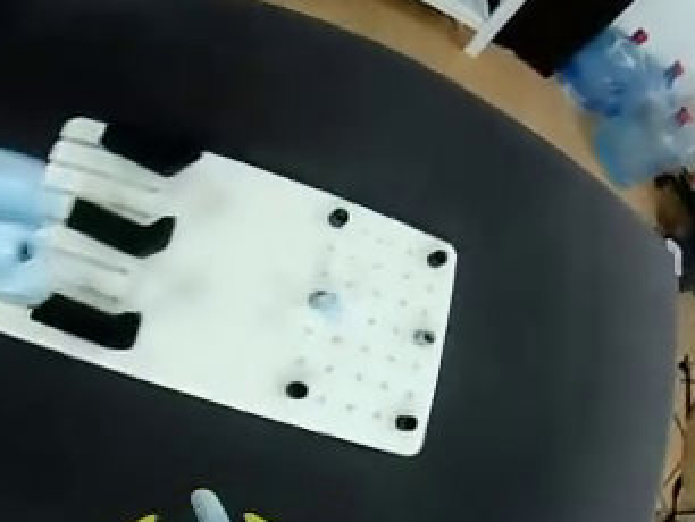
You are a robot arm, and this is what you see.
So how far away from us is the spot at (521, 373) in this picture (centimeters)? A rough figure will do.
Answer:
Roughly 37cm.
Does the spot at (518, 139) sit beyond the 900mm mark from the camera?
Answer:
No.
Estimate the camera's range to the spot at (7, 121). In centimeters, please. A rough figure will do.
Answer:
Roughly 28cm.
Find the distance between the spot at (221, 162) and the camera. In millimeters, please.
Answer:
Roughly 316mm.
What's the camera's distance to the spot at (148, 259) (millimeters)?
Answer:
Roughly 277mm.
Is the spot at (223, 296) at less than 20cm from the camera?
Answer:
No.
